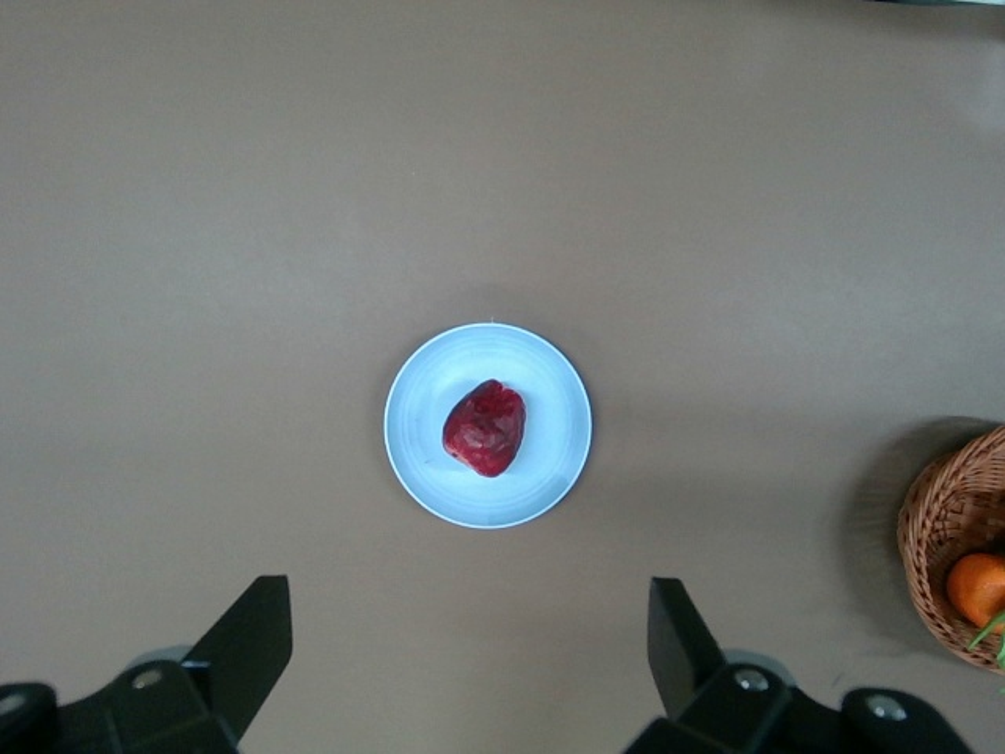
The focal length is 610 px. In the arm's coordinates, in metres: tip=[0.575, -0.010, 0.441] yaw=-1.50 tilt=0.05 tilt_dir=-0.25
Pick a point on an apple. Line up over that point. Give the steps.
Apple: at (486, 429)
Spot straight below the gripper: (488, 446)
Offset right in the image ≈ -0.002 m
Offset up in the image ≈ 0.013 m
Image right, in the arm's axes = (cos(yaw), sin(yaw)) = (cos(-1.50), sin(-1.50)) = (0.071, -0.997)
Image up, in the arm's axes = (-sin(yaw), cos(yaw)) = (0.997, 0.071)
Move = offset right * image right + offset up * image up = -0.002 * (0.071, -0.997) + 0.013 * (0.997, 0.071) = (0.013, 0.003) m
New position = tip + move = (0.575, -0.010) + (0.013, 0.003) = (0.588, -0.007) m
Distance to move = sqrt(0.013^2 + 0.003^2) = 0.013 m
Lined up to begin with (within 0.02 m)? 0.013 < 0.02, so yes
